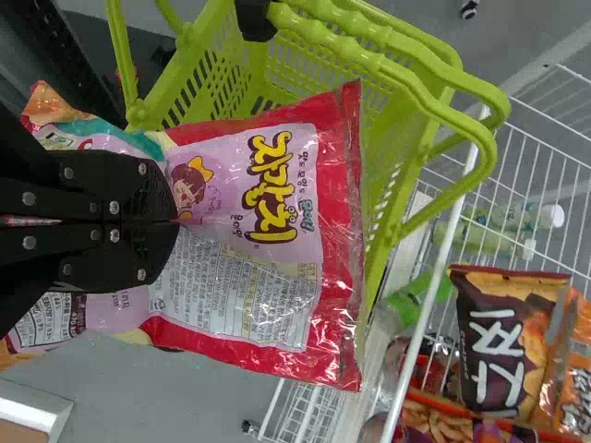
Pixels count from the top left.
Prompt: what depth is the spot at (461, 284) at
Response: 402 mm.

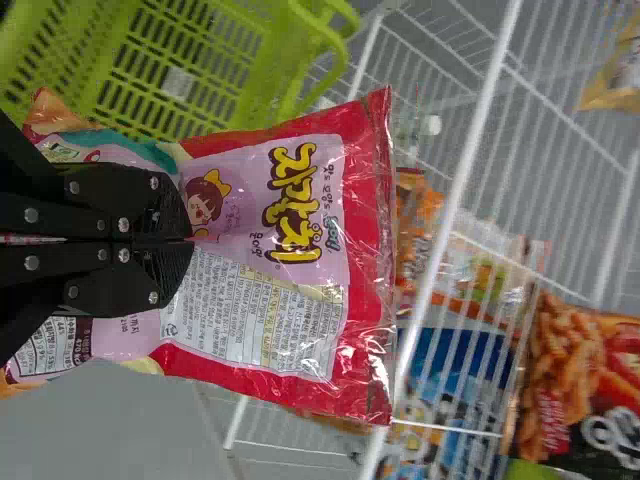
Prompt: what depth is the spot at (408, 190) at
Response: 564 mm.

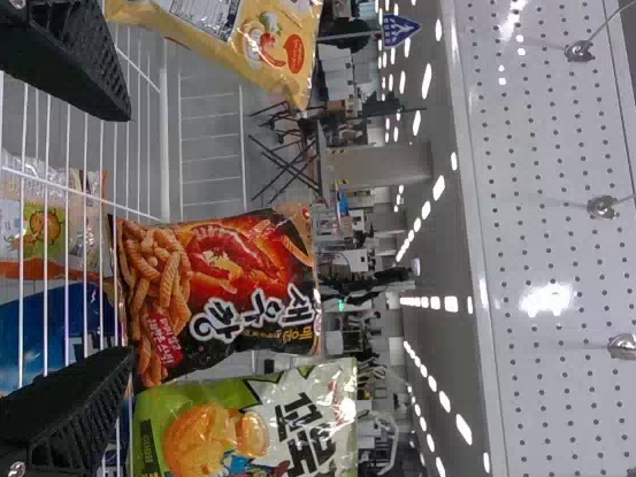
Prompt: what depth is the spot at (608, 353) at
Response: 464 mm.

